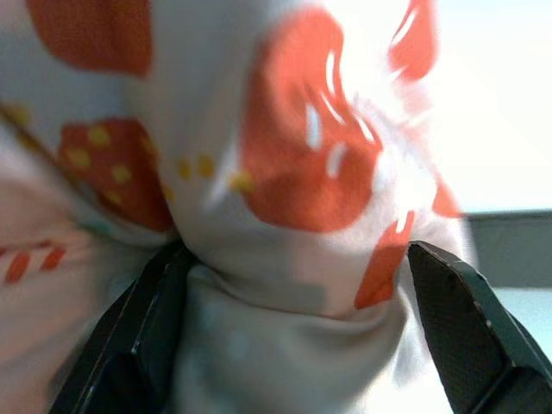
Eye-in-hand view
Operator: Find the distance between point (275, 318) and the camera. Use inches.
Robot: Around 3.3 in.
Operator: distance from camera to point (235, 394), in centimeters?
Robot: The depth is 8.2 cm.
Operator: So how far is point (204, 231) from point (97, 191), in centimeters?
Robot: Estimated: 2.7 cm.
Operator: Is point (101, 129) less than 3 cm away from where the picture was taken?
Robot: no
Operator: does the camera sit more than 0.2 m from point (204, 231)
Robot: no
